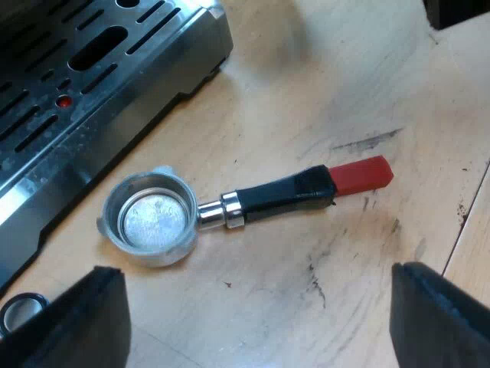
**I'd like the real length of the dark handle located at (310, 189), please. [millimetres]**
70 mm

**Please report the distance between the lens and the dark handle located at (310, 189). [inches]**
13.1 in

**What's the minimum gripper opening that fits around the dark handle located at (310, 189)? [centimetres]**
2.4 cm

